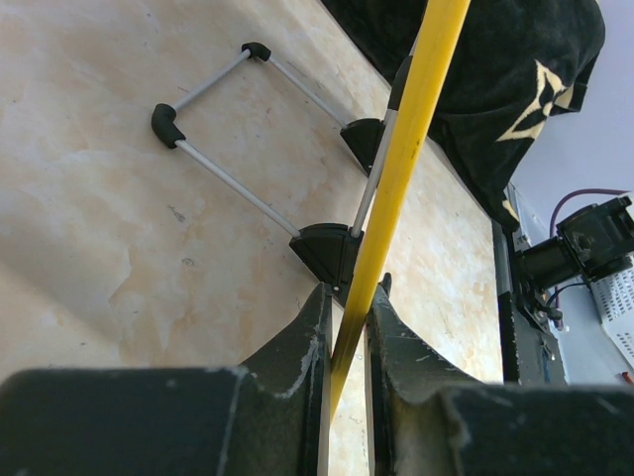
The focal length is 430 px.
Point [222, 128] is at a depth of 26.9 centimetres.
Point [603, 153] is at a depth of 75.9 centimetres.
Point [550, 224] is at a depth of 86.9 centimetres.
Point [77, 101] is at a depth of 20.3 centimetres.
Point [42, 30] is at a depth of 20.8 centimetres.
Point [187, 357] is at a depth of 18.1 centimetres.
